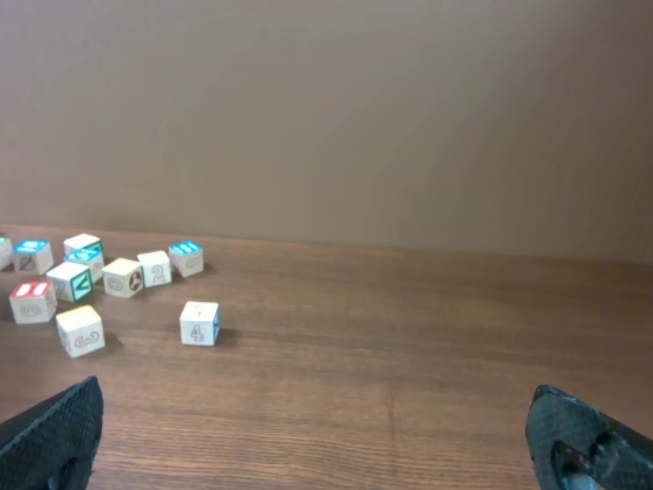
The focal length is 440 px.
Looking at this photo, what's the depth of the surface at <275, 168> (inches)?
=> Estimated at 23.5 inches.
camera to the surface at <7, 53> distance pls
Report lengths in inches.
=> Depth: 20.9 inches.
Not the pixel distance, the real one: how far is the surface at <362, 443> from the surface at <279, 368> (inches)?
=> 4.0 inches or so.
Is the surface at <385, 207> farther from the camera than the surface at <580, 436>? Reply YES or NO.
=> YES
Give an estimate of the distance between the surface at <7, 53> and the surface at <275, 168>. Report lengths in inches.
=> Roughly 14.1 inches in a straight line.
